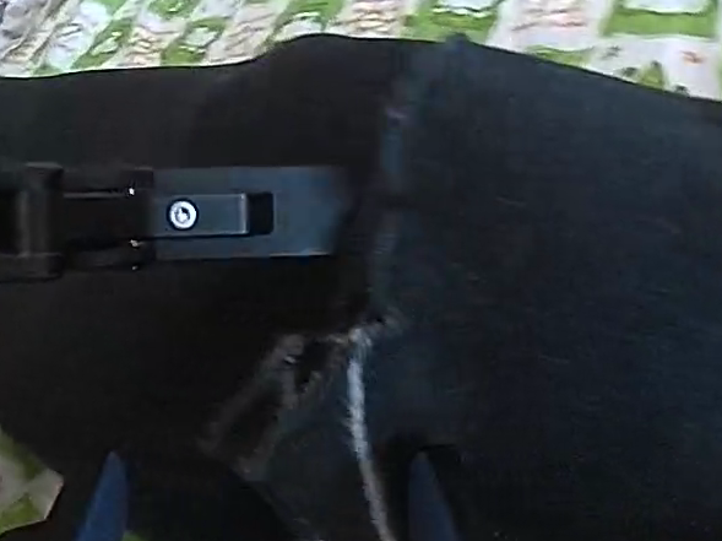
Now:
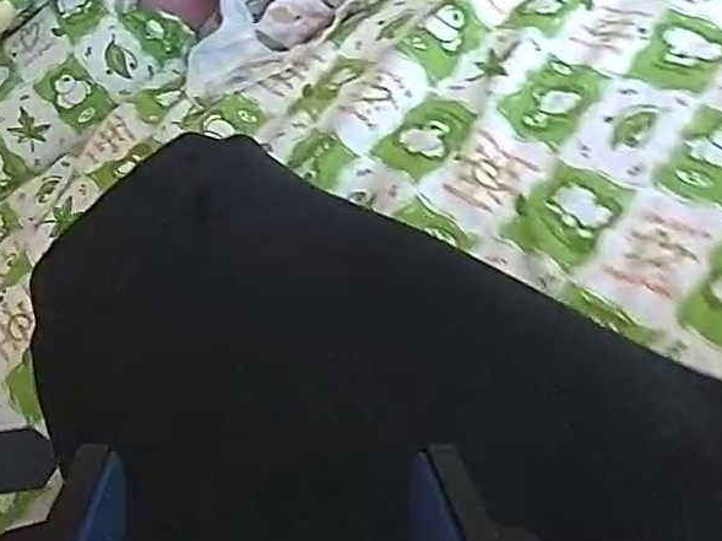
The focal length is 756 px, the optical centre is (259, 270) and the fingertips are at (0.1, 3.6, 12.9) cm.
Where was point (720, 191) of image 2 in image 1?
out of view
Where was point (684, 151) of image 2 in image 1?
out of view
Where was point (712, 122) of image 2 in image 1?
out of view
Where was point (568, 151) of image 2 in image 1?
[194, 14]
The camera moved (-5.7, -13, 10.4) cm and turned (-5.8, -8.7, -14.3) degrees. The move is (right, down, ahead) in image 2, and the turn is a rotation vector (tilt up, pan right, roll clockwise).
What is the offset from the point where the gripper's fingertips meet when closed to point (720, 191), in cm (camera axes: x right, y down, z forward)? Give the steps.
Same point in image 1: out of view, so can't triangulate
Depth by eye ~ 22.1 cm
Right of the camera ~ 15.6 cm
Down from the camera ~ -2.6 cm
From the fingertips = (right, down, depth) - fingertips = (15.6, -2.6, 22.1) - (0.1, 3.6, 12.9) = (15.5, -6.2, 9.2) cm
Would the fingertips close on that exact spot? no
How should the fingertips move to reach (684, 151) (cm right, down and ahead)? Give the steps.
Same point in image 1: out of view, so can't triangulate
Depth by eye ~ 24.0 cm
Right of the camera ~ 15.4 cm
Down from the camera ~ -4.3 cm
From the fingertips = (right, down, depth) - fingertips = (15.4, -4.3, 24.0) - (0.1, 3.6, 12.9) = (15.3, -7.9, 11.1) cm
Would the fingertips close on that exact spot? no
